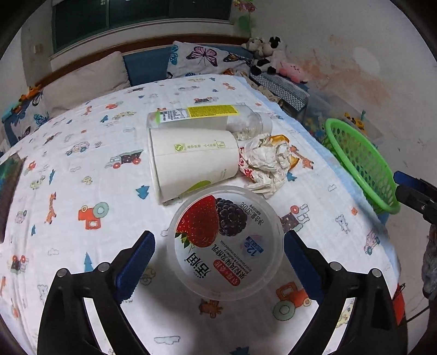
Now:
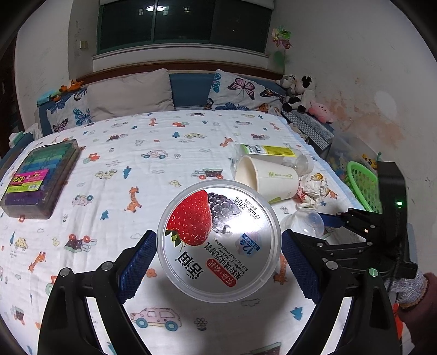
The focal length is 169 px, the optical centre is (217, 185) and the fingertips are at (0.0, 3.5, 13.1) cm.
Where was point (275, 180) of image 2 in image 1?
[189, 155]
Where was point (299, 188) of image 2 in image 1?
[241, 161]
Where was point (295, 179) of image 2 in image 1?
[232, 148]
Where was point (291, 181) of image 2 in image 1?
[223, 152]
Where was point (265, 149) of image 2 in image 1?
[188, 112]
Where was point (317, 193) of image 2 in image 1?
[272, 167]
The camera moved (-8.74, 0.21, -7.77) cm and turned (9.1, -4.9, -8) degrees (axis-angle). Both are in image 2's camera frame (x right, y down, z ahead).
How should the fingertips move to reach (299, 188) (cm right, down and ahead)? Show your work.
In image 1: (241, 161)
Lens distortion: too large to triangulate
Depth by eye ≈ 23.8 cm
Right of the camera ≈ 12.6 cm
Down from the camera ≈ 0.4 cm
Offset = (right, down, depth) - fingertips = (12.6, 0.4, 23.8) - (0.0, 3.5, 13.1) = (12.6, -3.1, 10.7) cm
If I closed now, would that point be between the fingertips? no
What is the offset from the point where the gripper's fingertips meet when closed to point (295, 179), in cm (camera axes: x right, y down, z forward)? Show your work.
In image 1: (232, 148)
Lens distortion: too large to triangulate
Depth by eye ≈ 23.4 cm
Right of the camera ≈ 11.7 cm
Down from the camera ≈ -1.0 cm
Offset = (right, down, depth) - fingertips = (11.7, -1.0, 23.4) - (0.0, 3.5, 13.1) = (11.7, -4.5, 10.3) cm
If I closed now, would that point be between the fingertips? no
